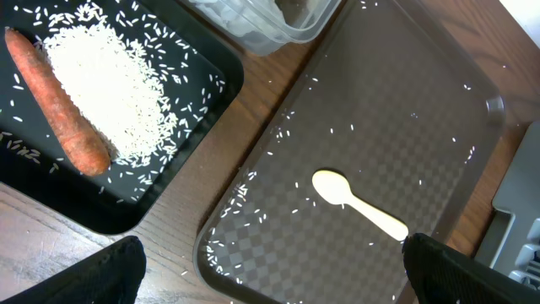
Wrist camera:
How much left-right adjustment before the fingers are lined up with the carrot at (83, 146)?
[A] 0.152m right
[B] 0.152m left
[B]
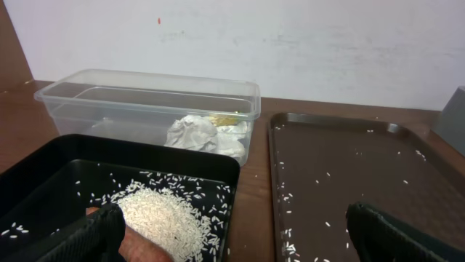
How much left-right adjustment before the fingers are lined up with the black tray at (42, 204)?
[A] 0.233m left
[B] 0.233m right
[A]
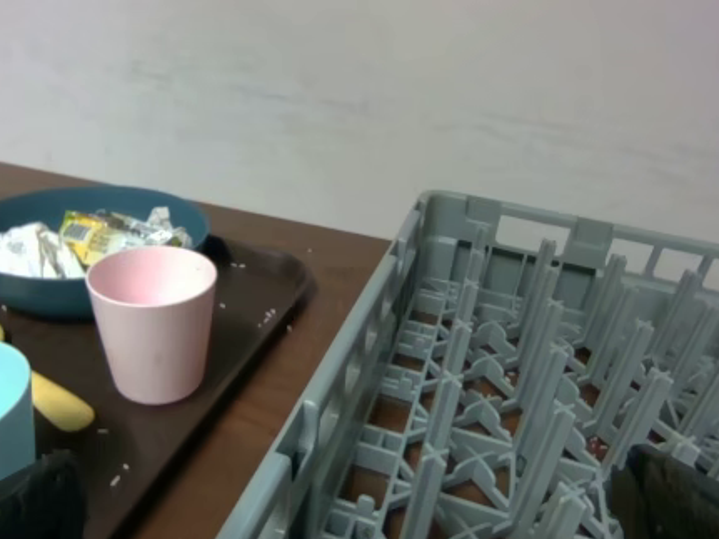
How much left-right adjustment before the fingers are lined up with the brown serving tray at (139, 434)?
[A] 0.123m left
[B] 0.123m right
[A]
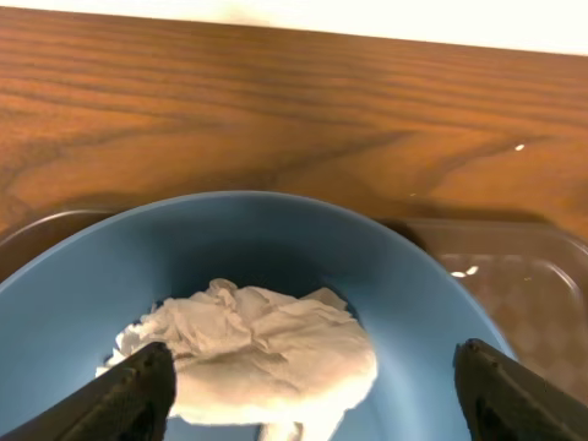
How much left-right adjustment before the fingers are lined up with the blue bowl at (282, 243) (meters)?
0.010m left.
